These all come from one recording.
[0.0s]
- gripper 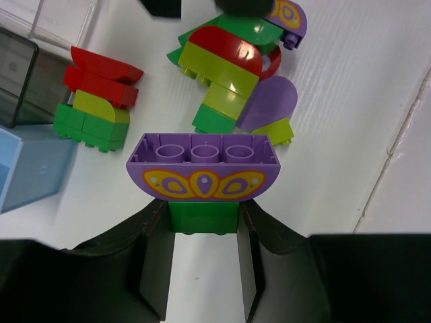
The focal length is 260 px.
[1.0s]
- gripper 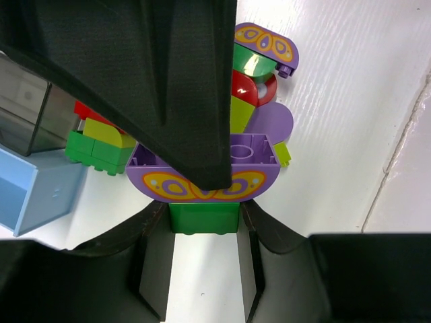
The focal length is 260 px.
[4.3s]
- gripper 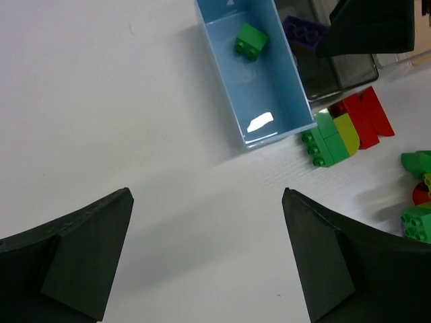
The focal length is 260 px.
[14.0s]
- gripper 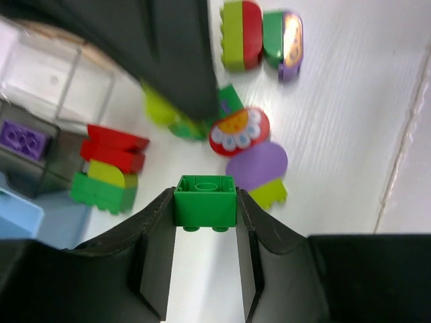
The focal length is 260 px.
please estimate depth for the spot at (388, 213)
~10.3 inches

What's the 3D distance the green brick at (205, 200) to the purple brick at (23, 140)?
~11.8 inches

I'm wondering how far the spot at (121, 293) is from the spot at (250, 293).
~1.6 inches

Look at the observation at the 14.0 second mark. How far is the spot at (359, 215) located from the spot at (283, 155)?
~4.1 inches

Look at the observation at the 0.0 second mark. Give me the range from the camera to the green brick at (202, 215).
~4.8 inches

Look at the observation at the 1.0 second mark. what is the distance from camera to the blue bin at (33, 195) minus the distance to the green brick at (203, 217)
~5.0 inches

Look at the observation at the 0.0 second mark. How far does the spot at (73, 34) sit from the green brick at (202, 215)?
~10.7 inches

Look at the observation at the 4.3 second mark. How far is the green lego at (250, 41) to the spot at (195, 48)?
~2.9 inches

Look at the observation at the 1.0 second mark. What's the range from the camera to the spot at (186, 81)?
~2.9 inches

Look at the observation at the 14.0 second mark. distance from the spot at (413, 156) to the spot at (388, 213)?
~2.4 inches

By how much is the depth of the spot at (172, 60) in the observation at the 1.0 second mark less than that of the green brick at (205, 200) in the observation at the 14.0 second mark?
2.4 inches

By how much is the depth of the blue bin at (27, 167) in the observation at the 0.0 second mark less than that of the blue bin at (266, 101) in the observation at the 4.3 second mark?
3.3 inches

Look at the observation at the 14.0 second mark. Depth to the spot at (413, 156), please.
~10.2 inches

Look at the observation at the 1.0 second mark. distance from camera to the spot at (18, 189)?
~12.8 inches

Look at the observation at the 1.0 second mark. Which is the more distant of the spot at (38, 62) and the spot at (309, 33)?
The spot at (309, 33)

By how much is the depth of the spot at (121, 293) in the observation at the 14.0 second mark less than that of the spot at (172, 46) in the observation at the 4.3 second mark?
10.4 inches

